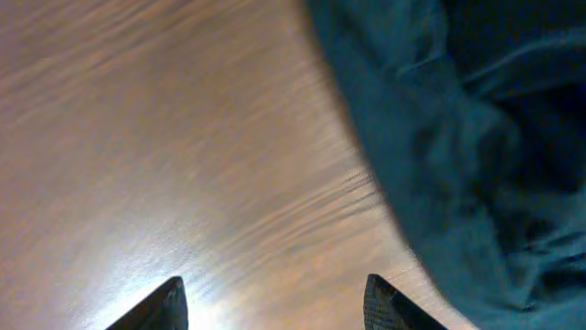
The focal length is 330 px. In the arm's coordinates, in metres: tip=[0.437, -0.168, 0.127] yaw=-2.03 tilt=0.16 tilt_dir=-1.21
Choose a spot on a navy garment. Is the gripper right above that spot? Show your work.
Navy garment: at (466, 68)
Where the gripper would land: (254, 160)
Offset right in the picture ≈ 0.138 m
Offset up in the picture ≈ 0.061 m
Picture right, in the arm's axes = (cos(yaw), sin(yaw)) = (cos(-2.03), sin(-2.03)) = (-0.443, -0.896)
Picture up, in the arm's axes = (-sin(yaw), cos(yaw)) = (0.896, -0.443)
Move = offset right × picture right + offset up × picture up = 0.138 × (-0.443, -0.896) + 0.061 × (0.896, -0.443) = (-0.006, -0.151) m
Goal = tip + move = (0.437, -0.168) + (-0.006, -0.151) = (0.431, -0.319) m
Length of the move = √((-0.006)² + (-0.151)²) = 0.151 m
Lined up (within 0.02 m)? 0.151 ≥ 0.02, so no
